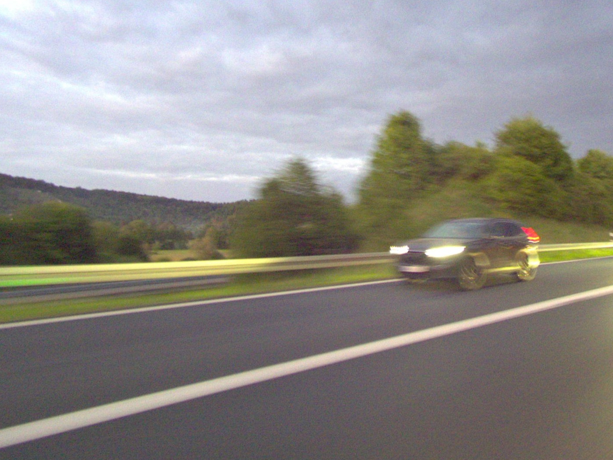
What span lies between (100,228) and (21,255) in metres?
24.2

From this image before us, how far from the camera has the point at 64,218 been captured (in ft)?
192

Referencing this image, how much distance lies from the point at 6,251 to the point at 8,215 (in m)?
11.2

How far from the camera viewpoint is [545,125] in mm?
37807

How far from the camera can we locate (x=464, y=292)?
9.00m

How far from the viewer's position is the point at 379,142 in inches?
1503

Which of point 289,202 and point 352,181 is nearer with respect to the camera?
point 352,181

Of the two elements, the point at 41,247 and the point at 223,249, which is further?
the point at 41,247

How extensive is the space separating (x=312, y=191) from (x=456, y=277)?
74.0 feet

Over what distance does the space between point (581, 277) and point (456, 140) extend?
101 ft

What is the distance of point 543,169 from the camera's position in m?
35.8

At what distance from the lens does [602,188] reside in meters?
40.8

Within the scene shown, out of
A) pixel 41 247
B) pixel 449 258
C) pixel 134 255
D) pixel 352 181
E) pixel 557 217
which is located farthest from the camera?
pixel 134 255

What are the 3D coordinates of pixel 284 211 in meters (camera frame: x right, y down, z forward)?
(-1.47, -1.19, 29.79)

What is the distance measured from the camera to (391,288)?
9.77 meters

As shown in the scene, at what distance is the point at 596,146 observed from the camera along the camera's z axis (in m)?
51.0

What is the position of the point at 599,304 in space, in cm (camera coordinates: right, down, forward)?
(545, 134, 769)

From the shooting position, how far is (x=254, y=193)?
101 feet

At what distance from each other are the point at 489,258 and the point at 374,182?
662 inches

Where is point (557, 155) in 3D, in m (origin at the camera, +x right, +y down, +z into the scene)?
(21.92, -6.21, 36.07)

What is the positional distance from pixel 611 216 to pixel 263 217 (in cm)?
3620

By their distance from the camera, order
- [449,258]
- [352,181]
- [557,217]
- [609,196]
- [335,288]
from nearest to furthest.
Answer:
[449,258]
[335,288]
[352,181]
[557,217]
[609,196]

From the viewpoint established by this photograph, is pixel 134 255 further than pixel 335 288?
Yes
